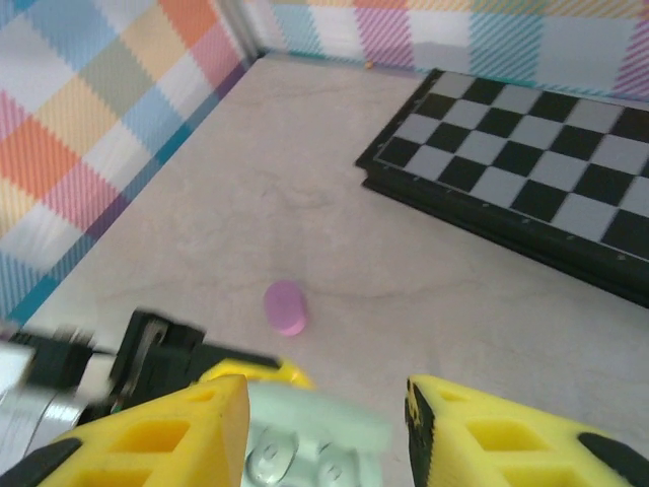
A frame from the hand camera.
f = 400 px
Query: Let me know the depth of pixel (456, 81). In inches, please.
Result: 19.4 in
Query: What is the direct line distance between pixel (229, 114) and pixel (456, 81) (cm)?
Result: 37.7 cm
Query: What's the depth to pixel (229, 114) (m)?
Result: 0.682 m
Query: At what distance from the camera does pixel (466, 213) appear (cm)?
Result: 40.9 cm
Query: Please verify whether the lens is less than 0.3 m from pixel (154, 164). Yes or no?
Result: no
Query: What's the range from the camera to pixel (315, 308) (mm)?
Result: 437 mm
